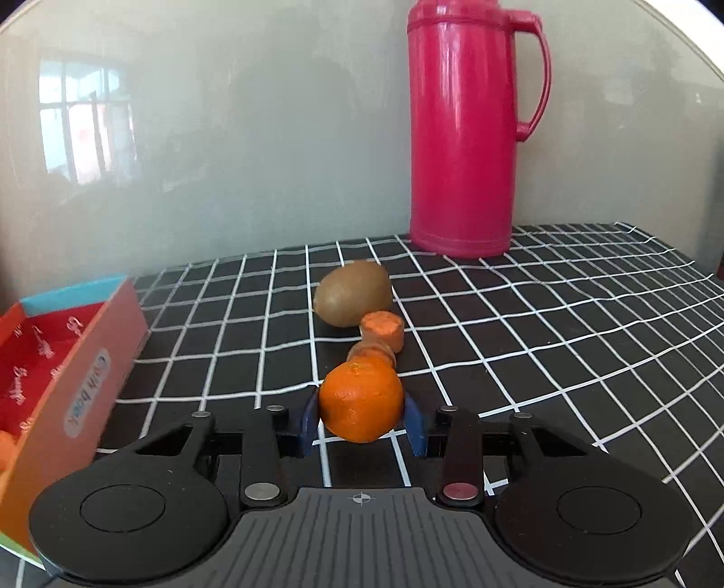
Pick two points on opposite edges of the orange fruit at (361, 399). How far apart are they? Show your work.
Physical span ≈ 3.4 cm
Edges: (324, 424), (397, 376)
Apparent span = √((397 − 324)² + (424 − 376)²) = 87 px
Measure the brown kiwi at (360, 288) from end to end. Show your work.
Physical span ≈ 6.1 cm
Edges: (317, 314), (387, 273)
Apparent span = √((387 − 317)² + (314 − 273)²) = 81 px
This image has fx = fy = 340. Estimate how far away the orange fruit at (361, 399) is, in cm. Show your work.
Depth = focal length × physical span / apparent span = 340 × 3.4 / 87 = 13.3 cm
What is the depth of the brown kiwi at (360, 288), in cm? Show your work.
Depth = focal length × physical span / apparent span = 340 × 6.1 / 81 = 25.6 cm
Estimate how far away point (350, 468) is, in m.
0.160
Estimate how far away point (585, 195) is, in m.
0.491
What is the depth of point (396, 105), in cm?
38.6
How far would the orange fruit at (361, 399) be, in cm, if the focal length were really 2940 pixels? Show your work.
Depth = focal length × physical span / apparent span = 2940 × 3.4 / 87 = 114.9 cm
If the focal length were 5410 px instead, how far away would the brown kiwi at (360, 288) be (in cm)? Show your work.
Depth = focal length × physical span / apparent span = 5410 × 6.1 / 81 = 407.4 cm
